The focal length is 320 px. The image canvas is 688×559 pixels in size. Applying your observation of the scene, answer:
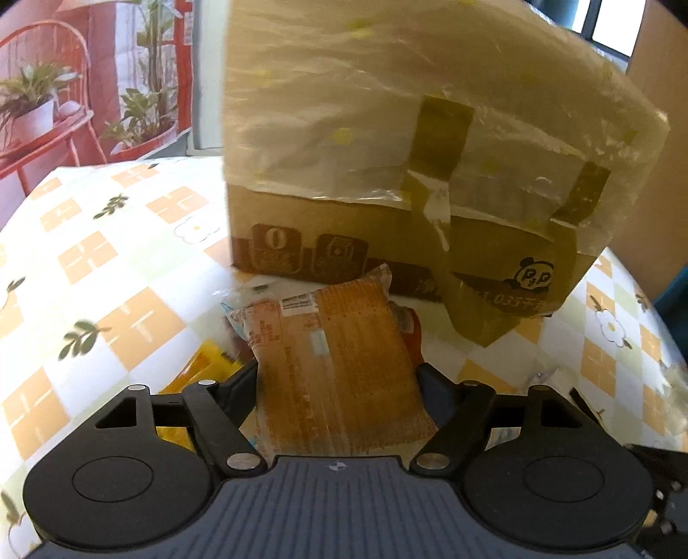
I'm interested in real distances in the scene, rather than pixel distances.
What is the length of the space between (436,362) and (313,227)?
125mm

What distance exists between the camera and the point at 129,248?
0.238 metres

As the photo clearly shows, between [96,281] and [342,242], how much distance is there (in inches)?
8.08

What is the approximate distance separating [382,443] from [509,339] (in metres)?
0.177

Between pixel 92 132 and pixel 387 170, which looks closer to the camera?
pixel 387 170

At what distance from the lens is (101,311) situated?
0.193 meters

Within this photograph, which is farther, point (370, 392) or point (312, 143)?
point (312, 143)

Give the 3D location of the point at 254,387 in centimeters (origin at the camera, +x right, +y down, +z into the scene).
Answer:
(-3.7, 4.0, 12.6)

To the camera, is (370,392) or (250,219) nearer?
(370,392)

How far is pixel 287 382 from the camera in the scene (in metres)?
0.128

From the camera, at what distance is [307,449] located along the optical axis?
0.114 m

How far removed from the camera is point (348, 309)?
5.73 inches

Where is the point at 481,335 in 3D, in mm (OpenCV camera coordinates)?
(90, 29, 195)

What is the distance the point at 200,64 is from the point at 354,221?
1.481 m

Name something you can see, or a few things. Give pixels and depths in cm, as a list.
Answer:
- worktop [108, 266]: 22.0 cm
- yellow packet [202, 365]: 18.1 cm
- taped cardboard box [387, 240]: 20.6 cm
- orange wrapper [339, 369]: 13.0 cm

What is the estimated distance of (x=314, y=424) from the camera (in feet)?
0.391

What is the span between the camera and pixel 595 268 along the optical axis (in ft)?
1.136

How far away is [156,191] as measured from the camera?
29.9 centimetres
